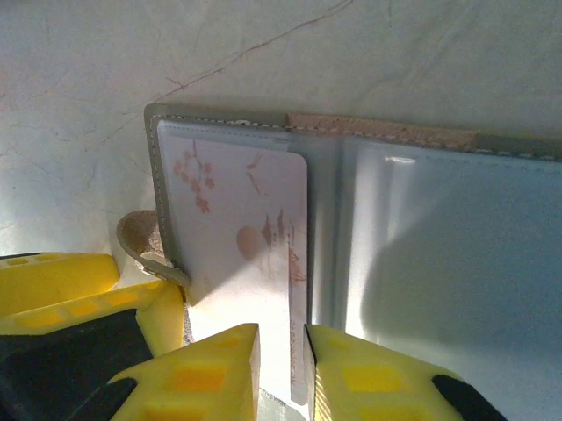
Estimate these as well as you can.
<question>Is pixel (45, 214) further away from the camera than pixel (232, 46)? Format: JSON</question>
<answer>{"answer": true}</answer>
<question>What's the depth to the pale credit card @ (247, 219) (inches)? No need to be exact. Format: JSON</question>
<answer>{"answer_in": 4}</answer>
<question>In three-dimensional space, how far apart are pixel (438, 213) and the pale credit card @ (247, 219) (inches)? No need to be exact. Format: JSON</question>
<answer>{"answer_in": 2}</answer>
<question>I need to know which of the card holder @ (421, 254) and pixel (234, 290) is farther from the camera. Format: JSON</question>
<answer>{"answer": "pixel (234, 290)"}</answer>
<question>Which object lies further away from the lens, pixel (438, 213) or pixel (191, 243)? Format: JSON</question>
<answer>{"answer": "pixel (191, 243)"}</answer>
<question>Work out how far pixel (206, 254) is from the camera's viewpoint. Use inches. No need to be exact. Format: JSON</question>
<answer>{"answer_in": 5}</answer>
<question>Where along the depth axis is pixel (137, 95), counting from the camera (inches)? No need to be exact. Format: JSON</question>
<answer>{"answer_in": 5}</answer>
